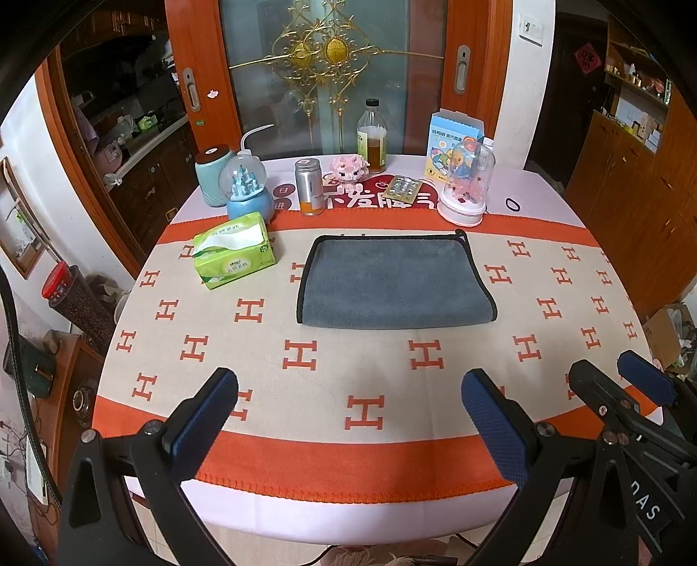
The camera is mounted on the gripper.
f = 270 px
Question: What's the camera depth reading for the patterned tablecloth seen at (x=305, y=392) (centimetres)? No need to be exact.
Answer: 33 centimeters

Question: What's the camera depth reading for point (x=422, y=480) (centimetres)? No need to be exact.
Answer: 25 centimeters

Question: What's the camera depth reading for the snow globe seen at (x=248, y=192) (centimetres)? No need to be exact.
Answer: 47 centimeters

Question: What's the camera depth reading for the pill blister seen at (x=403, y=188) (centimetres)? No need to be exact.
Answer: 59 centimeters

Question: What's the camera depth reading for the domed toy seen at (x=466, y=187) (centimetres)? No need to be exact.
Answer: 46 centimeters

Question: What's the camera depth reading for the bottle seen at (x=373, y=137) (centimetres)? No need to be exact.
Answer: 56 centimeters

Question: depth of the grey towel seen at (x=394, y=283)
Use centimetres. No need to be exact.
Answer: 41 centimeters

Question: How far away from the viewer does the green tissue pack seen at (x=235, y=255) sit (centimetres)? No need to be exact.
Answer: 40 centimeters

